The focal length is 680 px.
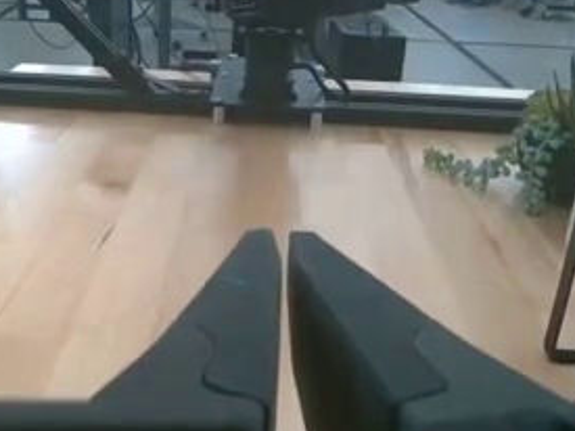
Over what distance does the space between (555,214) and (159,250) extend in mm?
324

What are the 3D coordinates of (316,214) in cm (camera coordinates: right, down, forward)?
(2.2, -0.2, 54.6)

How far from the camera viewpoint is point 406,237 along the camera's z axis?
523 millimetres

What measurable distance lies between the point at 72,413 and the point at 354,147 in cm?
65.8

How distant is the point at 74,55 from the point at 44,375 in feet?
1.881

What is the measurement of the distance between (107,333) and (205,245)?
0.120m

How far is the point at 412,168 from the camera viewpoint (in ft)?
2.132

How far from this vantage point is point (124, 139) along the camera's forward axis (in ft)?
2.164

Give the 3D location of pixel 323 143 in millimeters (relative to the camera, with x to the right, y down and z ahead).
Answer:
(34, -74, 690)

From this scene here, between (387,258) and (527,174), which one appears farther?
(527,174)

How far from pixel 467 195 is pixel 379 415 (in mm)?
553

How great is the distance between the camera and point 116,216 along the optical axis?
51.3cm

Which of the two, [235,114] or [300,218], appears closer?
[300,218]

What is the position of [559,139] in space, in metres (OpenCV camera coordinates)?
(0.216, -0.062, 0.563)

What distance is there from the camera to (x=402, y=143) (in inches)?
27.85

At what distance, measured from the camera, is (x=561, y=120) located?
1.866ft

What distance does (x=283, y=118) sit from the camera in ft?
2.425

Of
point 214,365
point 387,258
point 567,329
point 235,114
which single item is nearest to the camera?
point 214,365

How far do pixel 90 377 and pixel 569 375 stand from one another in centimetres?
25.7

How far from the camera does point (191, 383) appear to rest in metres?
0.062

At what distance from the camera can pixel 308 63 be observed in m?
0.760

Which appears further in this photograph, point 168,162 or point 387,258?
point 168,162

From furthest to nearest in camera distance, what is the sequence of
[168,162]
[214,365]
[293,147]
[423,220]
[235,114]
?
[235,114] → [293,147] → [168,162] → [423,220] → [214,365]
